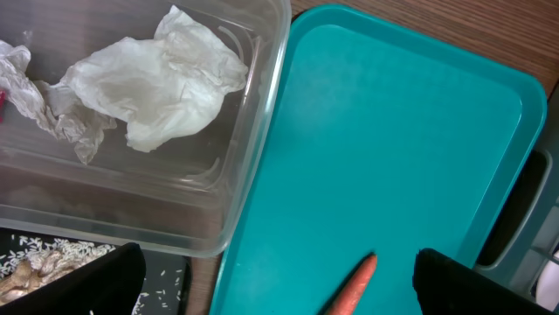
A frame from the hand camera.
nearer of pixel column 359, row 127 and pixel column 91, row 125 ... pixel column 91, row 125
pixel column 496, row 141 depth value ... 13 in
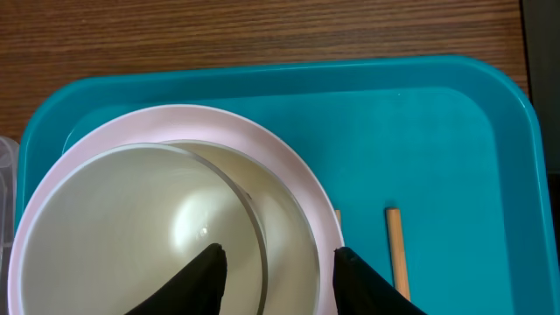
nearer of pixel column 220, row 126 and pixel column 65, row 144 ... pixel column 220, row 126
pixel column 468, row 238 depth value ... 6 in
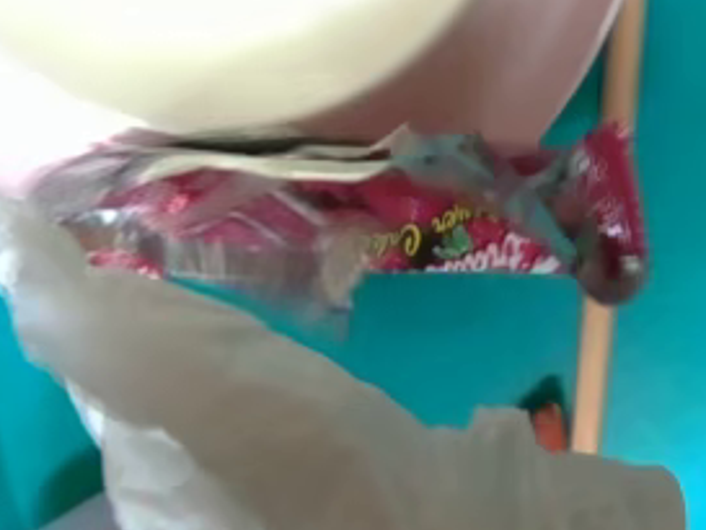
pixel column 691, row 321 depth value ... 8 in
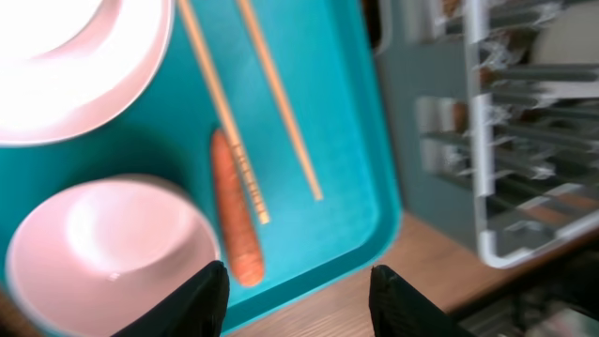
pixel column 23, row 37 depth value ... 7 in
